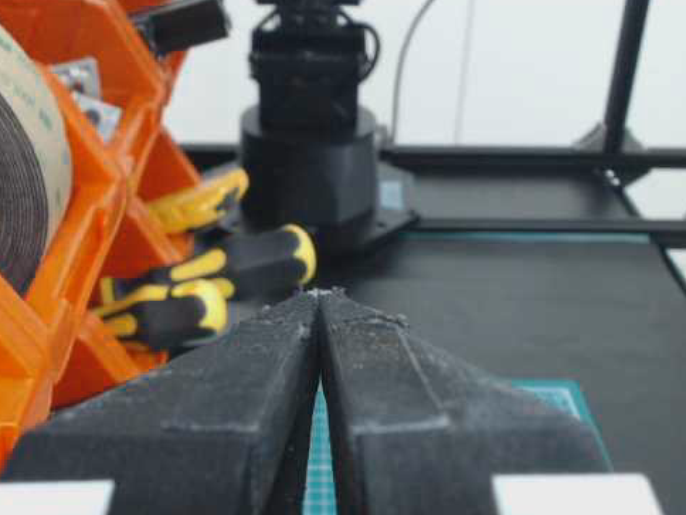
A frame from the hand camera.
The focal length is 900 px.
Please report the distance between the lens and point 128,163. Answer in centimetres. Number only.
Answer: 32.9
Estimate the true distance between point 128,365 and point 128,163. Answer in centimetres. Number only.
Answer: 8.6
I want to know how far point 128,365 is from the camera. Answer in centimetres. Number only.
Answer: 36.4
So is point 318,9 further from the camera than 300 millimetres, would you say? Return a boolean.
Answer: true
